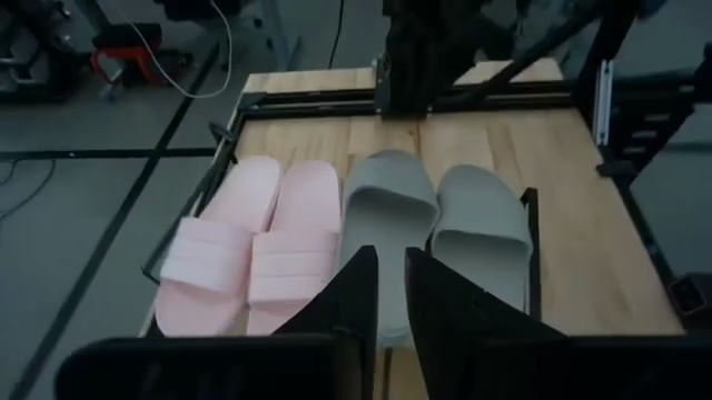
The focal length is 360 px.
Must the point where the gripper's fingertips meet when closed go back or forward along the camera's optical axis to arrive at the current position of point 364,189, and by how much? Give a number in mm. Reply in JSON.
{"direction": "forward", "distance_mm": 271}

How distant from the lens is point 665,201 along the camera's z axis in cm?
159.2

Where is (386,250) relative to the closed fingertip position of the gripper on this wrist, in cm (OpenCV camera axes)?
(1.9, 3.0, 26.4)

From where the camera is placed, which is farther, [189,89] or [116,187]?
[189,89]

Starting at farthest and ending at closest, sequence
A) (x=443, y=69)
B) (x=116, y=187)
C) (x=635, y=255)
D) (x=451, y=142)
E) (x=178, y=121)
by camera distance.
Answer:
(x=178, y=121) → (x=116, y=187) → (x=451, y=142) → (x=635, y=255) → (x=443, y=69)

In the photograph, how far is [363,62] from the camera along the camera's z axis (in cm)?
255.2

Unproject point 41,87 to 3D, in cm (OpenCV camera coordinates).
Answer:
(-225.3, -82.8, 253.9)

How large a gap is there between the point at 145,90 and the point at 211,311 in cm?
281.9

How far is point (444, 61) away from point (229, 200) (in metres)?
0.306

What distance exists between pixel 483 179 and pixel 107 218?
2061mm

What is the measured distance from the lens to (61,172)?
2.127 metres

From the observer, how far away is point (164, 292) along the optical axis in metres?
0.380

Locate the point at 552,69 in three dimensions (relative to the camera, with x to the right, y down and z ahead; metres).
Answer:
(0.447, -0.309, 0.823)

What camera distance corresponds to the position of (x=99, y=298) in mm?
1576

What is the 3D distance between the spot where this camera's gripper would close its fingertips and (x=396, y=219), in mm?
278

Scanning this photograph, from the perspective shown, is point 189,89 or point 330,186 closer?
point 330,186

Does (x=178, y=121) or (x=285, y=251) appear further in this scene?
(x=178, y=121)

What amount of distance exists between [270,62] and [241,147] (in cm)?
215.1

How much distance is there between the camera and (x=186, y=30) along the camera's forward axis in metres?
3.031

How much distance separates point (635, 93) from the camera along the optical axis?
0.736 metres

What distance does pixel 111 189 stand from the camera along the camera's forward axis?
1.999 metres

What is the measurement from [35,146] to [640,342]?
10.294 ft

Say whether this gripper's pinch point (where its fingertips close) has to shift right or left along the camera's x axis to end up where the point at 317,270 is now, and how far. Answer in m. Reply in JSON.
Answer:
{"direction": "left", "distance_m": 0.050}

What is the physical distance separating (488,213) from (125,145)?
97.86 inches

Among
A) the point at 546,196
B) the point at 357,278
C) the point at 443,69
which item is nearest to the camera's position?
the point at 357,278

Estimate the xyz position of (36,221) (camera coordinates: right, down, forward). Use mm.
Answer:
(-1716, 98, 1899)

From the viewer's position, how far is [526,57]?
2.230 ft
